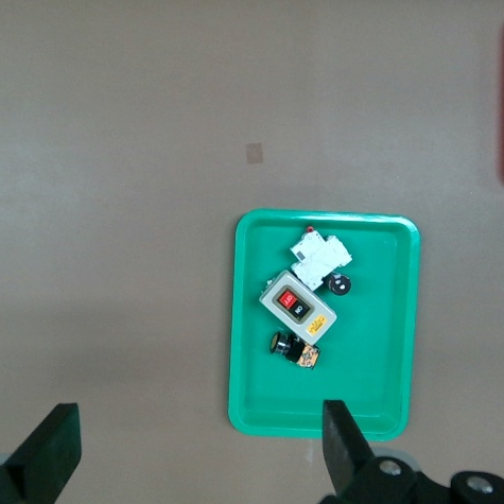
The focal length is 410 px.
Q1. Would swinging the camera right bring the green tray located at (364, 368) closer to the middle of the image?
A1. yes

Q2. Would the green tray located at (364, 368) appear on the left or right if this photo were shown unmirrored?
A2. right

